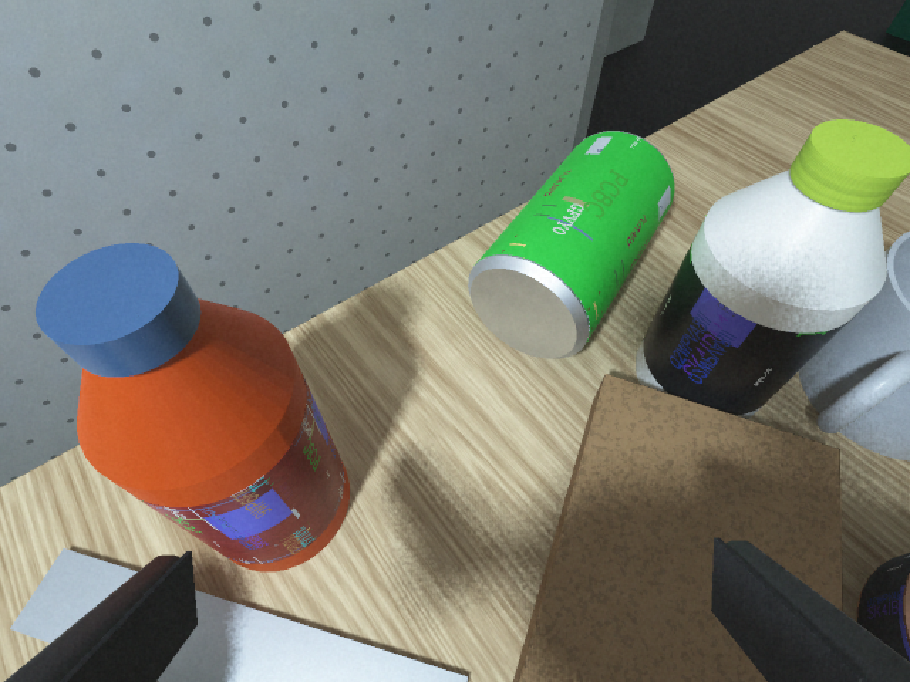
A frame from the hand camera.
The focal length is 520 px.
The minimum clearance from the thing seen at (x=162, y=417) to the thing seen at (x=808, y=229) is 15.2 centimetres.
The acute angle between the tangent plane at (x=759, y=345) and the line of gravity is 0 degrees.
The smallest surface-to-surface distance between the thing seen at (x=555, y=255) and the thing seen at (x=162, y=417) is 9.7 centimetres.
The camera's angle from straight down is 35 degrees.
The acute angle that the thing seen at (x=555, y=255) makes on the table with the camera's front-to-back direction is 33 degrees.
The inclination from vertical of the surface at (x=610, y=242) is 49 degrees.
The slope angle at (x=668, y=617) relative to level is 0 degrees.
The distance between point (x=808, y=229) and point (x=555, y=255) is 9.3 centimetres.
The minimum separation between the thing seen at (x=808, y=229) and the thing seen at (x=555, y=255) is 2.1 centimetres.
